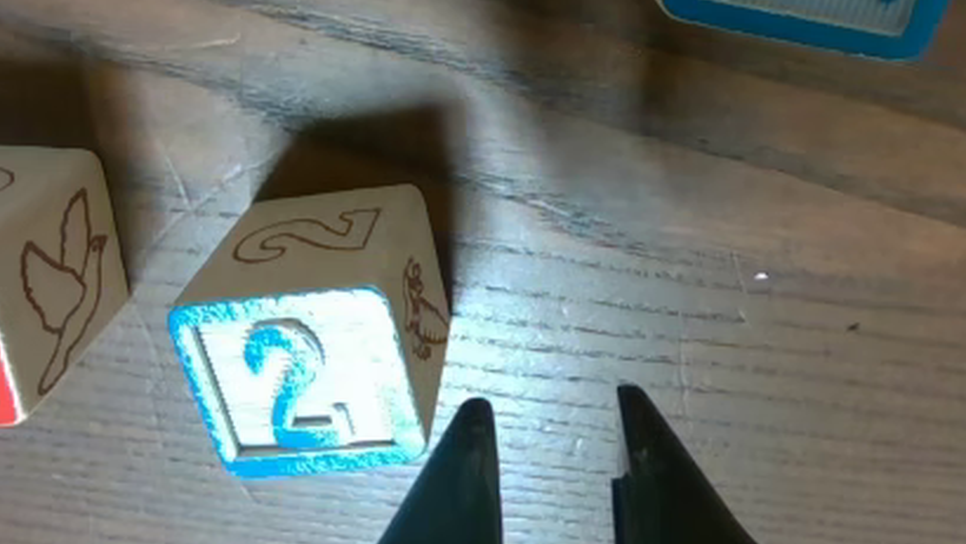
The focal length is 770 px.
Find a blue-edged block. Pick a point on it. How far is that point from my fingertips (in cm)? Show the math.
Where the fingertips would meet: at (533, 461), depth ≈ 9.5 cm
Blue-edged block: at (298, 382), depth ≈ 10.1 cm
Ahead = object depth - fingertip depth = 10.1 - 9.5 = 0.6 cm
Right of the fingertips ≈ -3.1 cm
Down from the fingertips ≈ -0.8 cm
Total distance = √(ahead² + right² + down²) = √(0.6² + (-3.1)² + (-0.8)²) = 3.3 cm
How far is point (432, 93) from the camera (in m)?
0.116
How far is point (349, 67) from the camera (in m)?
0.114
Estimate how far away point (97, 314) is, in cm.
12.1
